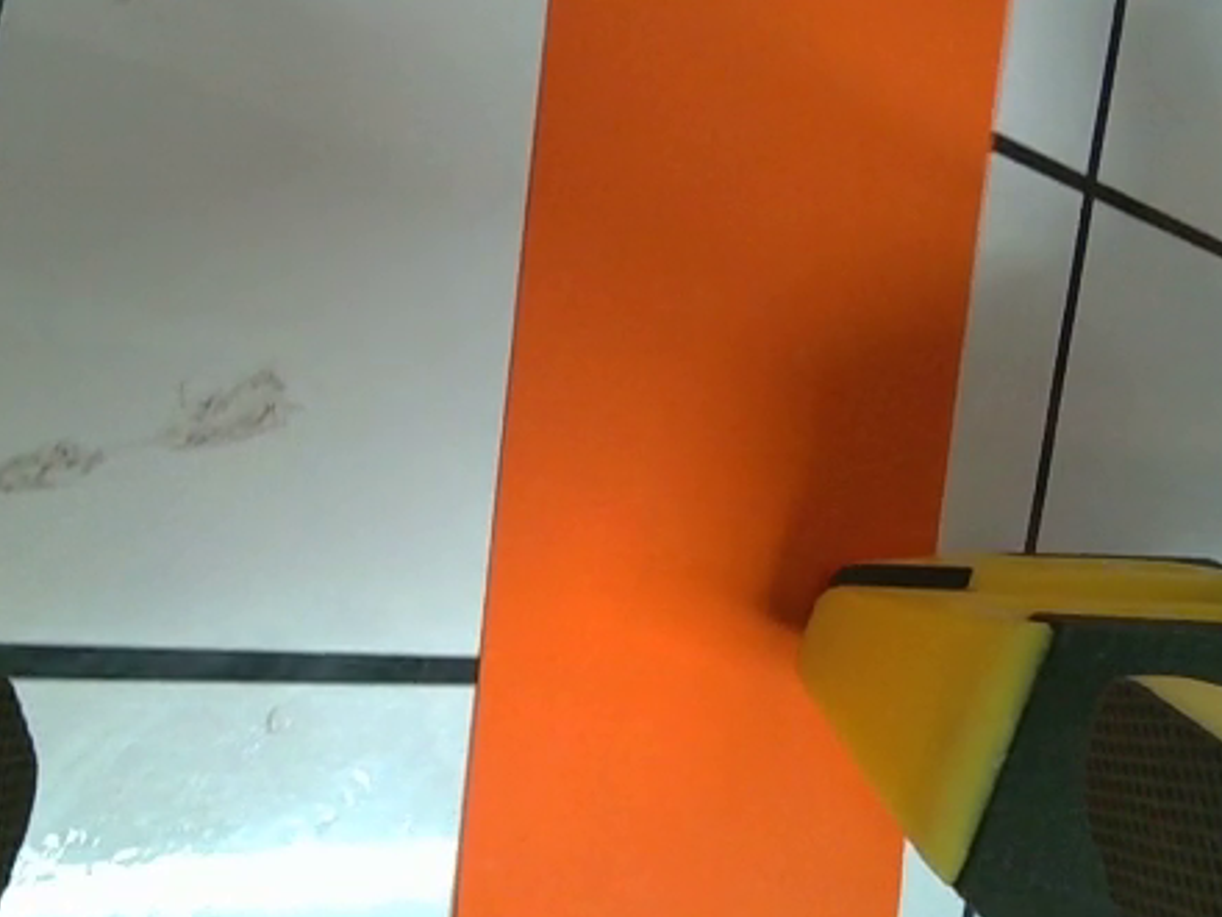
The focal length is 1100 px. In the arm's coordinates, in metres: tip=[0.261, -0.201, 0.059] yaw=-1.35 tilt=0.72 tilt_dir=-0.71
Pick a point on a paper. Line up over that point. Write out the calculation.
Paper: pixel (742, 320)
Spot straight below the gripper: (317, 583)
Error right in the picture ~ 0.070 m
Error up in the picture ~ 0.030 m
Picture right, in the arm's axes = (cos(yaw), sin(yaw)) = (cos(-1.35), sin(-1.35)) = (0.219, -0.976)
Picture up, in the arm's axes = (-sin(yaw), cos(yaw)) = (0.976, 0.219)
Move = error right * picture right + error up * picture up = 0.070 * (0.219, -0.976) + 0.030 * (0.976, 0.219) = (0.045, -0.062) m
New position = tip + move = (0.261, -0.201) + (0.045, -0.062) = (0.306, -0.263) m
Distance to move = sqrt(0.045**2 + (-0.062)**2) = 0.077 m
Lined up before moving (within 0.02 m)? 0.077 >= 0.02, so no
